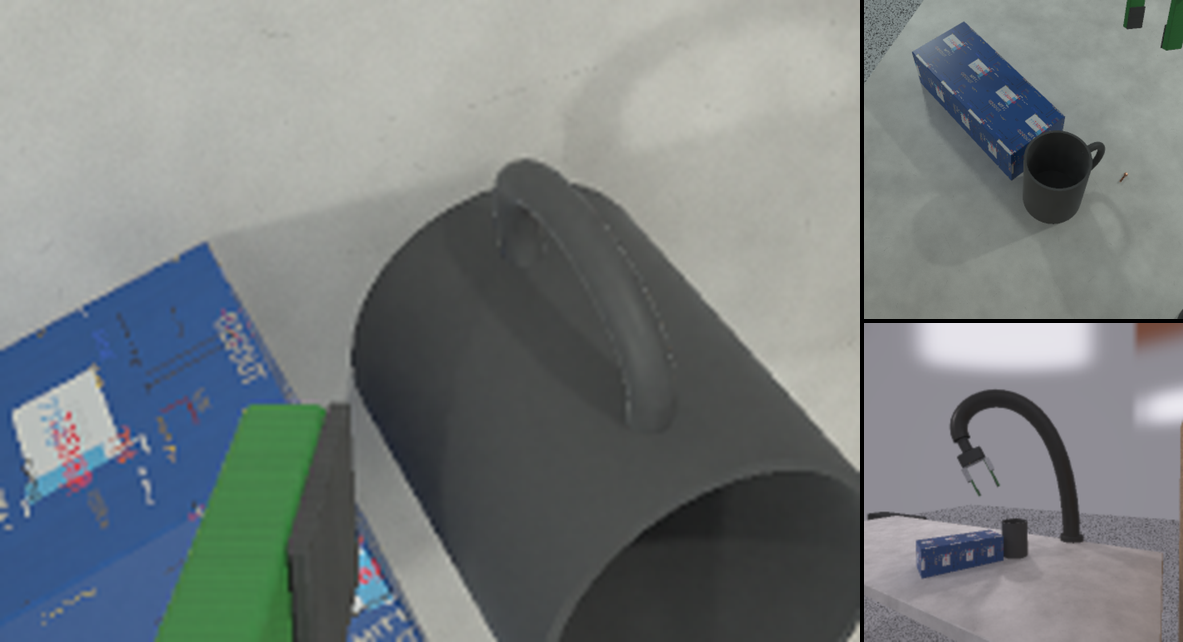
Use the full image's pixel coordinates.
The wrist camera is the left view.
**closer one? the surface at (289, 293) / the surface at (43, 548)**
Checking the surface at (289, 293) against the surface at (43, 548), the one with less depth is the surface at (43, 548).

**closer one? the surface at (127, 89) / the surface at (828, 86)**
Checking the surface at (127, 89) against the surface at (828, 86), the one with less depth is the surface at (127, 89).

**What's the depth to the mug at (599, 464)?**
The distance between the lens and the mug at (599, 464) is 31.5 cm.

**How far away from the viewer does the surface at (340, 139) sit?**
The surface at (340, 139) is at a depth of 36.0 cm.

